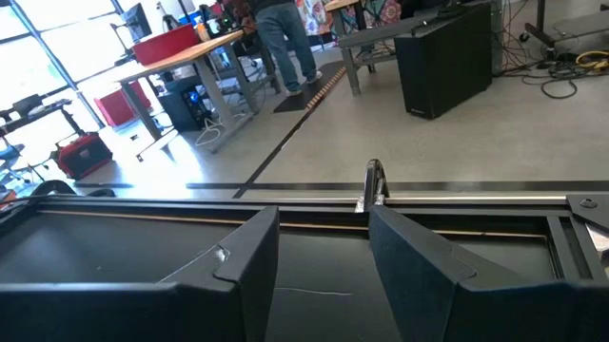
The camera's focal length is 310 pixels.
What is the depth value of pixel [360, 95]? No need to be exact. 3.0m.
From the viewpoint of this shot, is pixel [299, 320] under 0.1m away? No.
Pixel [459, 33] from pixel [433, 172], distance? No need to be exact. 0.9m.
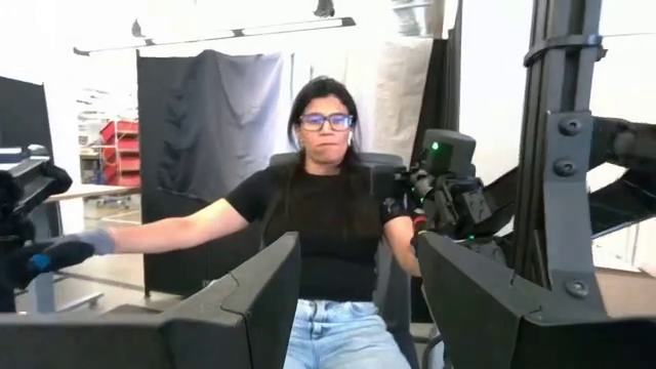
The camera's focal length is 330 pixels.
What is the depth value of pixel [73, 106]? No need to be exact. 3.8m.
From the viewpoint of this shot, is pixel [230, 252] under 1.7m away? No.
Pixel [230, 252] from pixel [73, 106], distance? No need to be exact. 3.1m.
